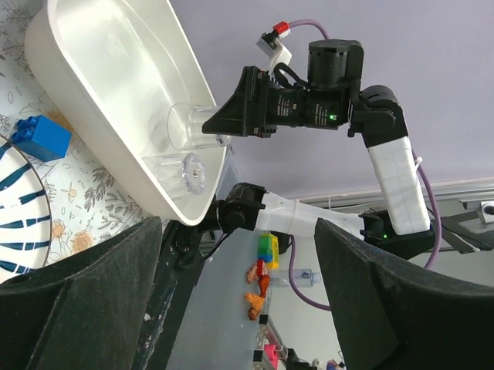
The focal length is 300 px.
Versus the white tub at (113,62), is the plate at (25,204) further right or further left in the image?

Left.

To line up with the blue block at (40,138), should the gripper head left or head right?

Left.

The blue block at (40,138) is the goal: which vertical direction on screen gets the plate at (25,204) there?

Up.

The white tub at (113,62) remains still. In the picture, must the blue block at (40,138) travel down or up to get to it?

Up.

